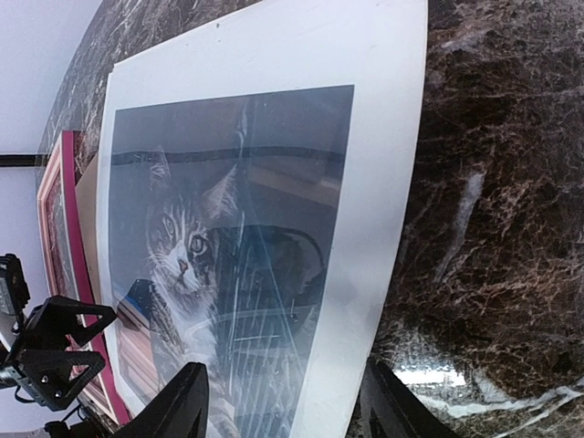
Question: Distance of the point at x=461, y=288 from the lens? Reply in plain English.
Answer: Approximately 0.098 meters.

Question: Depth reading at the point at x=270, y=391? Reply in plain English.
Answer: 0.155 meters.

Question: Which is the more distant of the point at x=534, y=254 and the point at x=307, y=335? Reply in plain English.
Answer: The point at x=307, y=335 is the farther one.

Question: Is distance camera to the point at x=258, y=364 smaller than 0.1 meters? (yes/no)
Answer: No.

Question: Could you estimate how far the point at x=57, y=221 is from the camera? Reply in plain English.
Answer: Looks like 0.485 meters.

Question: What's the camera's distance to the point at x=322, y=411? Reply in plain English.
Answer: The camera is 0.136 meters from the point at x=322, y=411.

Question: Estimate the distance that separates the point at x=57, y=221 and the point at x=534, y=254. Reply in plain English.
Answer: About 0.652 meters, straight-line.

